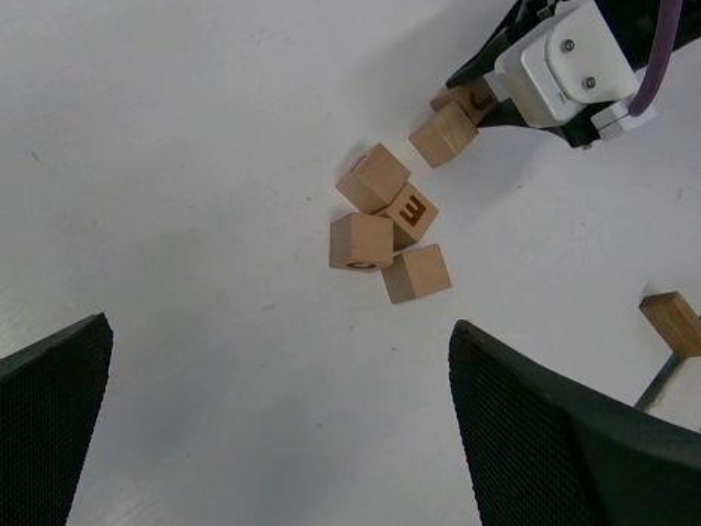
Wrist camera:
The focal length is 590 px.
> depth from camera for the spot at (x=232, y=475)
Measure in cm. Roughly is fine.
The depth is 32 cm.
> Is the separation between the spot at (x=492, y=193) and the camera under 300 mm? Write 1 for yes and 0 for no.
0
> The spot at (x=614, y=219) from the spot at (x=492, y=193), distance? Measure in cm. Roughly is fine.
Around 13 cm, point to point.
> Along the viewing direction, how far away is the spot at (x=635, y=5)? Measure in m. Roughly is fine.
The depth is 0.32 m.
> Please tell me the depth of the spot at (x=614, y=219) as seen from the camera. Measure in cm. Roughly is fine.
52 cm.
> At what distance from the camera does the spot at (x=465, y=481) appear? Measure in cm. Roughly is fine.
About 40 cm.
